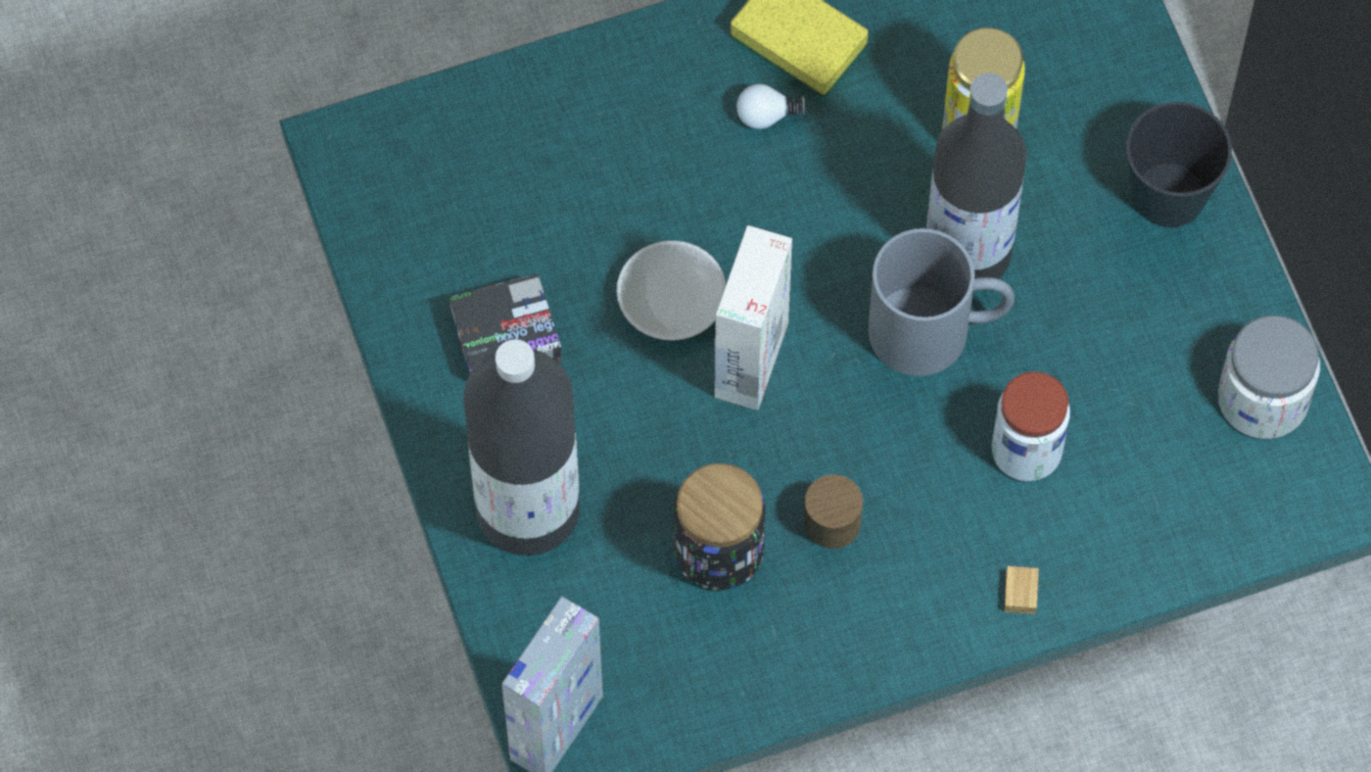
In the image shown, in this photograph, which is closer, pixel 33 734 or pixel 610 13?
pixel 33 734

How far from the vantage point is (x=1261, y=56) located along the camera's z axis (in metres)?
4.530

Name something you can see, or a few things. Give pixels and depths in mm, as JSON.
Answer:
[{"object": "jar", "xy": [1269, 377], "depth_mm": 3793}, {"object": "block", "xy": [1021, 590], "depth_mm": 3803}]

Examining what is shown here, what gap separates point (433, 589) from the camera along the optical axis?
178.93 inches

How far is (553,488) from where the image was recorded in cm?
371.9

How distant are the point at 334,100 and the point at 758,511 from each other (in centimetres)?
119.0

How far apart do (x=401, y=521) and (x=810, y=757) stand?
0.479 m

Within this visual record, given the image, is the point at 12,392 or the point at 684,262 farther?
the point at 12,392

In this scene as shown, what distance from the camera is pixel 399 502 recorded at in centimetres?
458.3

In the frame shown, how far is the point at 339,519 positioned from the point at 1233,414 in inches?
42.99

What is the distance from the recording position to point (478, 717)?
14.730 feet

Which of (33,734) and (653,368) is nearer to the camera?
(653,368)

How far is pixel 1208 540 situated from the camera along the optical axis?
12.590 ft

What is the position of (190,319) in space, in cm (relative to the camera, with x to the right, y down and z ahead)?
(-50.8, -6.8, 466.5)

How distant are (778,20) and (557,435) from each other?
553 millimetres

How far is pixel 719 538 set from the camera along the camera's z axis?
146.56 inches

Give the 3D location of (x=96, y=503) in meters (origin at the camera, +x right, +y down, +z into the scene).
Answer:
(-0.594, 0.118, 4.583)

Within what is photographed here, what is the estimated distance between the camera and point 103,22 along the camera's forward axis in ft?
15.765
